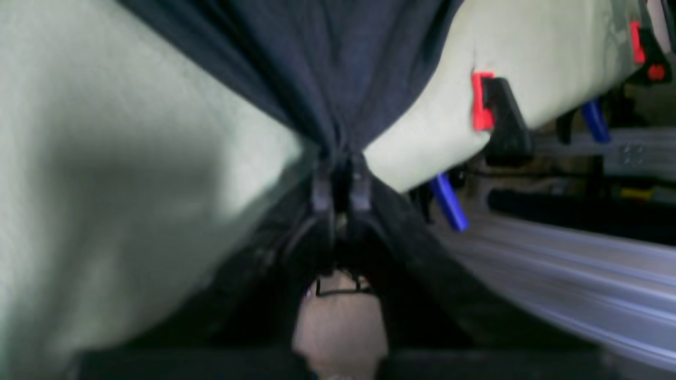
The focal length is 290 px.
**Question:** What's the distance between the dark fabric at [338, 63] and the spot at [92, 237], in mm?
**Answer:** 101 mm

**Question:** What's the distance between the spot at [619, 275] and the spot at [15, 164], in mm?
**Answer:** 328 mm

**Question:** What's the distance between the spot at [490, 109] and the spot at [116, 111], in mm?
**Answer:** 174 mm

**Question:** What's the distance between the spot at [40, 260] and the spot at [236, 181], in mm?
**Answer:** 55 mm

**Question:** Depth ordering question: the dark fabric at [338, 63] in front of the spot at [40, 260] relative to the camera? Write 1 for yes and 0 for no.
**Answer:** 0

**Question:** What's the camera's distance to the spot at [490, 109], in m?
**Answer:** I'd say 0.165 m.

